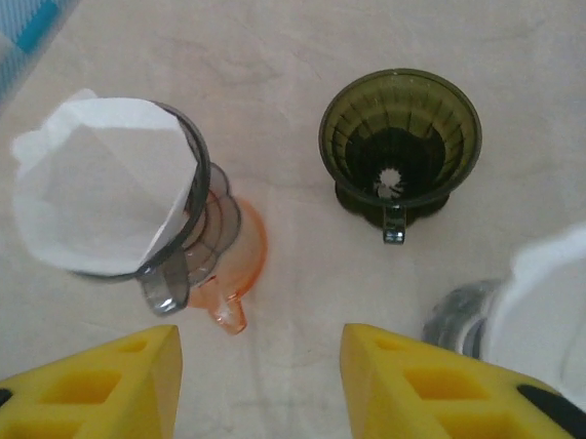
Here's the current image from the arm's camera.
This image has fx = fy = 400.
Is the dark green dripper at (401,147) hovering to the left of the claw?
[A] Yes
[B] No
Answer:
B
in this photo, which way does the dark green dripper at (401,147) have to slide to end up at the white paper coffee filter at (99,188): right or left?
[A] right
[B] left
Answer:
B
